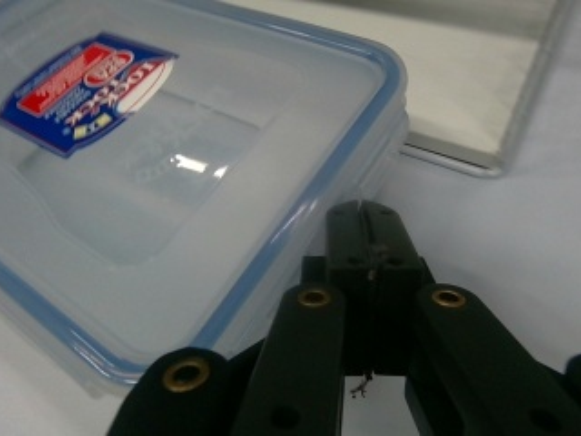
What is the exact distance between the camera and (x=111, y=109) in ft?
0.622

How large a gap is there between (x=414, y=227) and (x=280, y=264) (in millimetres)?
73

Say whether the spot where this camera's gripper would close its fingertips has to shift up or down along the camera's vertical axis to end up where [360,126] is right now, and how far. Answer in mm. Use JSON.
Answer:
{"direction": "up", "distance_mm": 41}

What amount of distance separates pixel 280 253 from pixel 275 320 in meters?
0.050

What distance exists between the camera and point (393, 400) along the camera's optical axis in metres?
0.131

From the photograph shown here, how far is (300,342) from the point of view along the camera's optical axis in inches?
2.43

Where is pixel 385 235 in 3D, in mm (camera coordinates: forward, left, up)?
(91, -22, -4)

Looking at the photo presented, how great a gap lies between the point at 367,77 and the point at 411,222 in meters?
0.065

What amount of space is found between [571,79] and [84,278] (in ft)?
0.793

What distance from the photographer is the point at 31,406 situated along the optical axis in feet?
0.518

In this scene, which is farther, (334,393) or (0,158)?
(0,158)

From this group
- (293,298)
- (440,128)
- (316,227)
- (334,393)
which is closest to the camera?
(334,393)

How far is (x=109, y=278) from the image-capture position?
0.493 ft

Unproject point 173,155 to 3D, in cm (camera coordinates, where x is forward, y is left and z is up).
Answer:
(17.7, 5.1, 2.8)

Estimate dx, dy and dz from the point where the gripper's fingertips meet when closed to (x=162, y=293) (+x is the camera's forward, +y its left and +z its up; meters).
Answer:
(0.030, 0.062, -0.020)

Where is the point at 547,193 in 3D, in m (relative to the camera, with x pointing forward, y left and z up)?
(0.161, -0.110, 0.011)

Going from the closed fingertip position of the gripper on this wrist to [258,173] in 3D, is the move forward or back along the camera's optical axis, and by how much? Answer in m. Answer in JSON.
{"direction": "forward", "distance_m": 0.053}

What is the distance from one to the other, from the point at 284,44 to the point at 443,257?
0.392 feet

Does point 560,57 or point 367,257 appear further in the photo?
point 560,57

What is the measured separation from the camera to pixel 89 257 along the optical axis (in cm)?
16.0

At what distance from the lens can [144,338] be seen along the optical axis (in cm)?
12.8

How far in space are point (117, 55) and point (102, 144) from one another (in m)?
0.050

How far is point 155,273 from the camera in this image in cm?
14.9

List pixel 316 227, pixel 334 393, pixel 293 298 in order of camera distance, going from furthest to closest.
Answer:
pixel 316 227
pixel 293 298
pixel 334 393

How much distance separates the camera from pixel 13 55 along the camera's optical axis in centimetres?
20.5

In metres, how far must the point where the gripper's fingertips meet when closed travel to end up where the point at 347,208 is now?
0.010

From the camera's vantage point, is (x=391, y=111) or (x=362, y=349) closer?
(x=362, y=349)
